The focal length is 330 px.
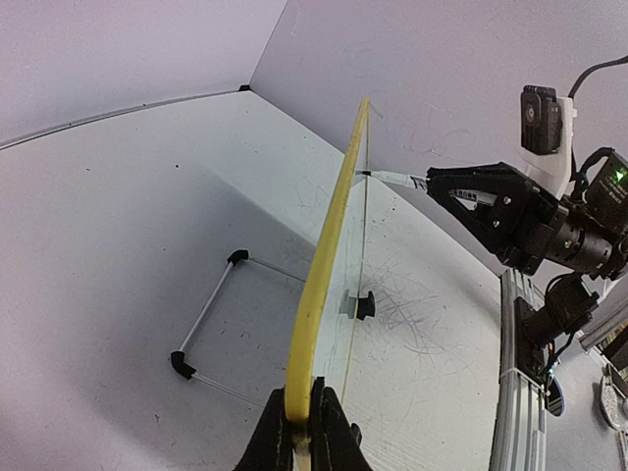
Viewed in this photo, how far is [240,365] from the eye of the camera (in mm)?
274

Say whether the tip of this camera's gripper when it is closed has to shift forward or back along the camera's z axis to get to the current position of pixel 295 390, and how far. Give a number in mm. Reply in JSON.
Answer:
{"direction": "back", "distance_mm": 22}

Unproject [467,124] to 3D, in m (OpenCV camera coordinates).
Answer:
(0.315, -0.204, 0.577)

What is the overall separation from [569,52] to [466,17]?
211 mm

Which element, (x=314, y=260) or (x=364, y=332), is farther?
(x=364, y=332)

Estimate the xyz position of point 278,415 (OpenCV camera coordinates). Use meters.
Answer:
(-0.007, 0.047, 0.075)

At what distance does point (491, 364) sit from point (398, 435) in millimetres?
226

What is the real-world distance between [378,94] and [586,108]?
0.43 meters

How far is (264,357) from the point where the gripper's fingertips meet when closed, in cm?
21.0

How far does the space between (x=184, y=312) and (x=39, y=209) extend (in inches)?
7.73

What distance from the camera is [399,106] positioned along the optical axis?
62.8 centimetres

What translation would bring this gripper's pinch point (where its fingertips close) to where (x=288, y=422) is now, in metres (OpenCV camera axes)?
(-0.004, -0.004, -0.021)

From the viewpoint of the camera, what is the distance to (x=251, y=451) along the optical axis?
0.06m

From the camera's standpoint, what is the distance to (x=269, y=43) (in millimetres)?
701

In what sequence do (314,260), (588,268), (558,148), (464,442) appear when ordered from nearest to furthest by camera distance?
(314,260) → (558,148) → (588,268) → (464,442)

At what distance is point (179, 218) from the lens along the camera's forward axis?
0.36 metres

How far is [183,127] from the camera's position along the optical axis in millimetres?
499

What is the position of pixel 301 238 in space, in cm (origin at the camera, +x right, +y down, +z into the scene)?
(-0.5, 1.3, 43.4)

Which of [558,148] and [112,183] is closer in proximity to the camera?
[558,148]

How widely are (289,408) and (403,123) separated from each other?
0.66m

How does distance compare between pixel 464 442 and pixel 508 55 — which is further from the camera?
pixel 508 55

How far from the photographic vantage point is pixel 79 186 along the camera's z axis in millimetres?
322

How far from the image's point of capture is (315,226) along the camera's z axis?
46.6cm

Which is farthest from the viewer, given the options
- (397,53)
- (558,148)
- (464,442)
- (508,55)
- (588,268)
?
(397,53)

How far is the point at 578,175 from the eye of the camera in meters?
0.23

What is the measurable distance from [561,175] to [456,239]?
460mm

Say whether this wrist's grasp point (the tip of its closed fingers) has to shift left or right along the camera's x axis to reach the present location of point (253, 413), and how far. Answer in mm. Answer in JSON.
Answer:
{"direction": "left", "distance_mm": 44}
